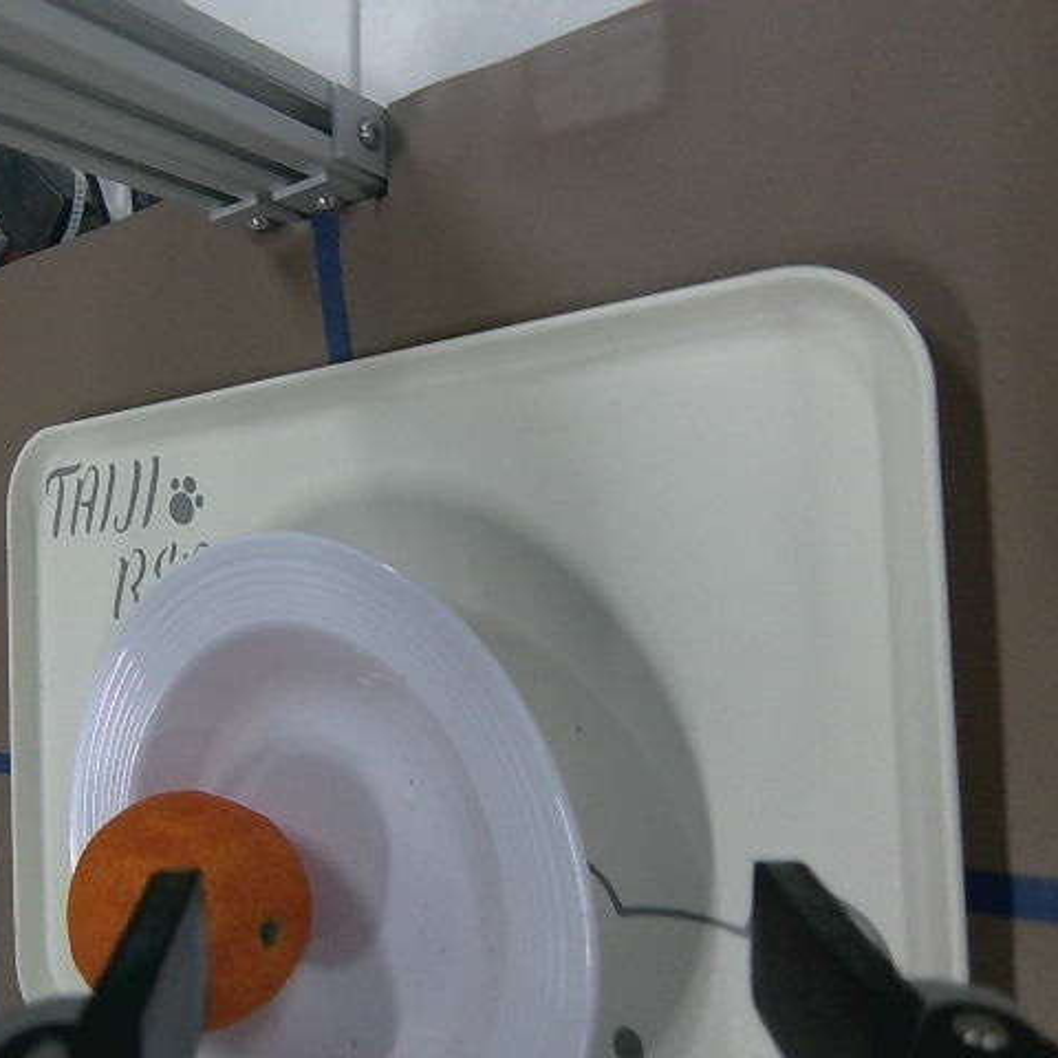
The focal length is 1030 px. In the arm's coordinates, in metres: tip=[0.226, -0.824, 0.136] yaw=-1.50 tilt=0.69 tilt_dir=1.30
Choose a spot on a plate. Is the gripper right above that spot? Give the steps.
Plate: pixel (417, 706)
Spot straight below the gripper: (759, 789)
Offset right in the picture: about -0.101 m
Offset up in the picture: about 0.019 m
Picture right, in the arm's axes = (cos(yaw), sin(yaw)) = (cos(-1.50), sin(-1.50)) = (0.071, -0.997)
Picture up, in the arm's axes = (-sin(yaw), cos(yaw)) = (0.997, 0.071)
Move = offset right * picture right + offset up * picture up = -0.101 * (0.071, -0.997) + 0.019 * (0.997, 0.071) = (0.012, 0.102) m
New position = tip + move = (0.226, -0.824) + (0.012, 0.102) = (0.238, -0.722) m
Distance to move = sqrt(0.012^2 + 0.102^2) = 0.103 m
Lined up (within 0.02 m)? 0.103 >= 0.02, so no
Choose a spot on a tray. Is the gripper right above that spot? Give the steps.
Tray: pixel (792, 488)
Spot straight below the gripper: (759, 789)
Offset right in the picture: about 0.013 m
Offset up in the picture: about 0.076 m
Picture right, in the arm's axes = (cos(yaw), sin(yaw)) = (cos(-1.50), sin(-1.50)) = (0.071, -0.997)
Picture up, in the arm's axes = (-sin(yaw), cos(yaw)) = (0.997, 0.071)
Move = offset right * picture right + offset up * picture up = 0.013 * (0.071, -0.997) + 0.076 * (0.997, 0.071) = (0.077, -0.008) m
New position = tip + move = (0.226, -0.824) + (0.077, -0.008) = (0.303, -0.832) m
Distance to move = sqrt(0.077^2 + (-0.008)^2) = 0.077 m
Lined up (within 0.02 m)? 0.077 >= 0.02, so no
